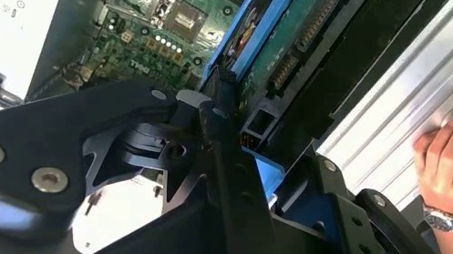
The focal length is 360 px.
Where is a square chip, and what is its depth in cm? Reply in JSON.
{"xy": [184, 21], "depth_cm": 43.7}
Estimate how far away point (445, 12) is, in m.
0.43
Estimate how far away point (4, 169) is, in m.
0.07
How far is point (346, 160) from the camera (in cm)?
55.4
